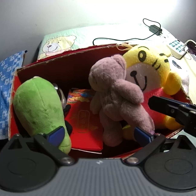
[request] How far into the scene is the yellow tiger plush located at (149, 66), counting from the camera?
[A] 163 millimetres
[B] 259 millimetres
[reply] A
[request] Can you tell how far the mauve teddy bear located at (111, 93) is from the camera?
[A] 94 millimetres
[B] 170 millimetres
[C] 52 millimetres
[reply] B
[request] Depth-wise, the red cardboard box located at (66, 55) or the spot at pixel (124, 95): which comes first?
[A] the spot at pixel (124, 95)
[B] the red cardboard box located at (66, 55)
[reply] A
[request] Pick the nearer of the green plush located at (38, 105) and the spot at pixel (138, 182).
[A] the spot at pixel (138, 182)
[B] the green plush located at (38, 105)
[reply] A
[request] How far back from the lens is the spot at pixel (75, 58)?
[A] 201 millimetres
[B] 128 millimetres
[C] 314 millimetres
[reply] A
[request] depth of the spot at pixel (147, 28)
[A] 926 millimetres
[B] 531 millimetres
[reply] B
